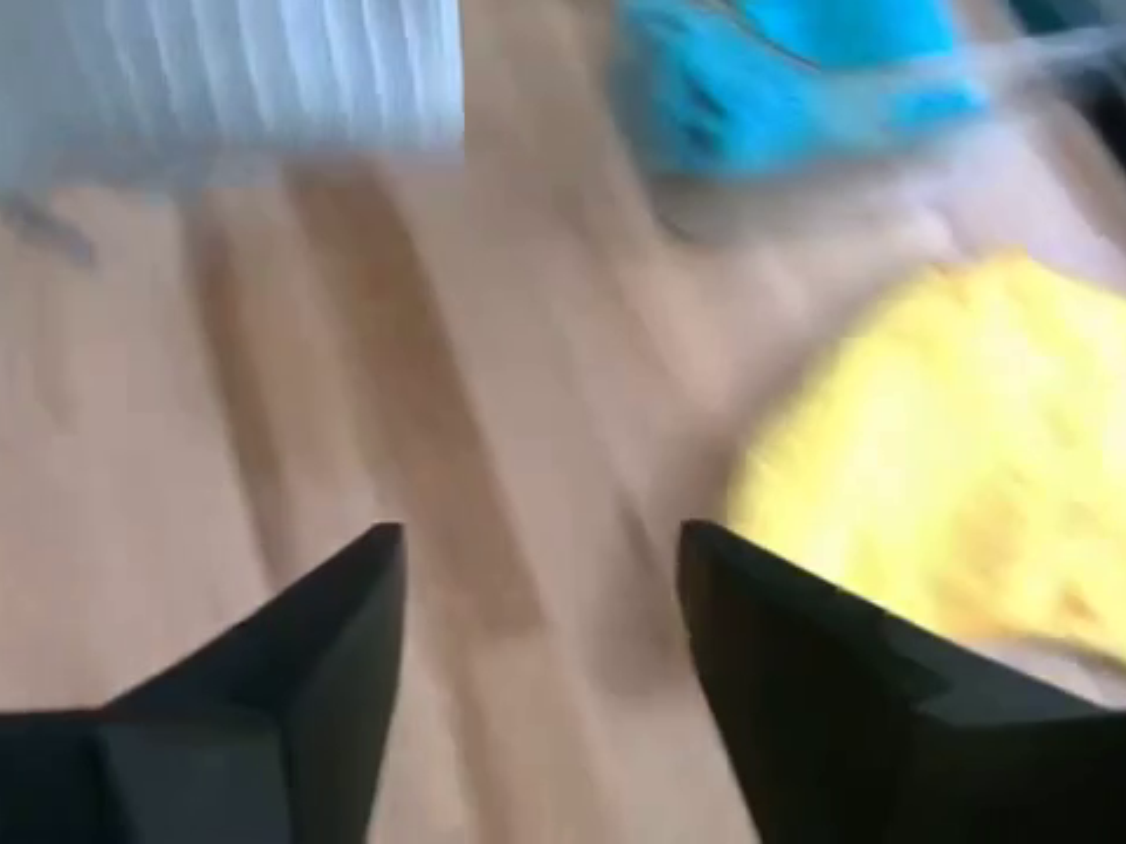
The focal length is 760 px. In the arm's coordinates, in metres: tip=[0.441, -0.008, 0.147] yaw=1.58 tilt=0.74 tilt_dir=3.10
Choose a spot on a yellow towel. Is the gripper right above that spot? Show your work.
Yellow towel: pixel (977, 477)
Where the gripper would land: (484, 650)
Offset right in the picture ≈ 0.176 m
Offset up in the picture ≈ 0.060 m
Picture right, in the arm's axes = (cos(yaw), sin(yaw)) = (cos(1.58), sin(1.58)) = (-0.009, 1.000)
Picture up, in the arm's axes = (-sin(yaw), cos(yaw)) = (-1.000, -0.009)
Move = offset right × picture right + offset up × picture up = 0.176 × (-0.009, 1.000) + 0.060 × (-1.000, -0.009) = (-0.062, 0.175) m
Target = tip + move = (0.441, -0.008) + (-0.062, 0.175) = (0.379, 0.167) m
Length of the move = √((-0.062)² + 0.175²) = 0.186 m
Lined up (within 0.02 m)? 0.186 ≥ 0.02, so no
